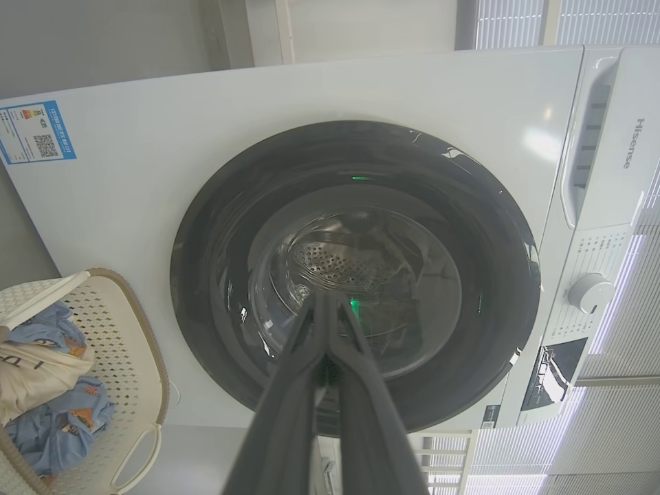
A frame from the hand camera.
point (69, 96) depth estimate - 40 cm
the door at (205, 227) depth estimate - 42 cm
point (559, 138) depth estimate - 38 cm
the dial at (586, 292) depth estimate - 45 cm
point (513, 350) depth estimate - 44 cm
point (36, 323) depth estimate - 41 cm
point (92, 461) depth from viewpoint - 48 cm
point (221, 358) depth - 50 cm
